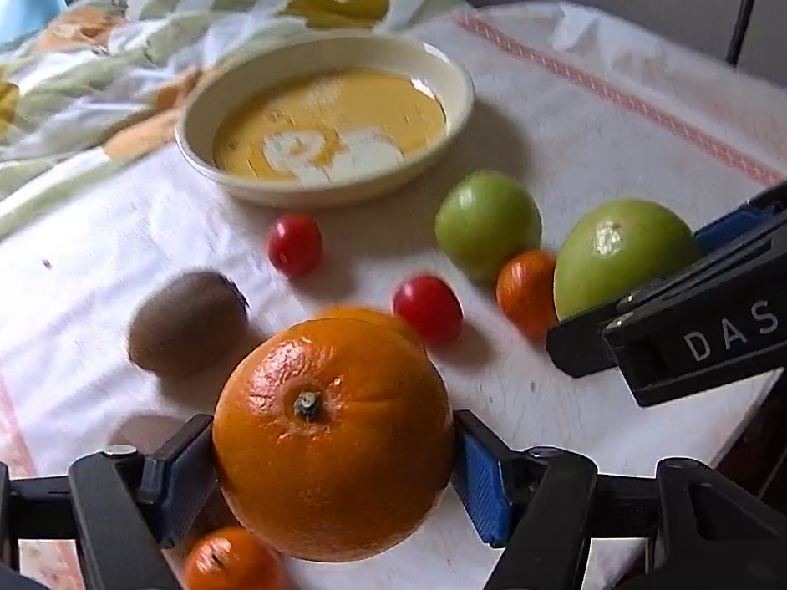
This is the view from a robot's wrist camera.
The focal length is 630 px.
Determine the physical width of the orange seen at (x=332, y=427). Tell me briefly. The orange seen at (x=332, y=427): about 52 millimetres.
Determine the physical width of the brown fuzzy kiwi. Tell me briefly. The brown fuzzy kiwi: about 44 millimetres.
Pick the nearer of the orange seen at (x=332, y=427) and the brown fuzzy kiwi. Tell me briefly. Should be the orange.
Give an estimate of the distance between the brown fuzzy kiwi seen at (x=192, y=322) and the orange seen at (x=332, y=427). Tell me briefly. About 179 millimetres, straight-line.
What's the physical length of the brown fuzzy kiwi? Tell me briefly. I'd say 62 millimetres.
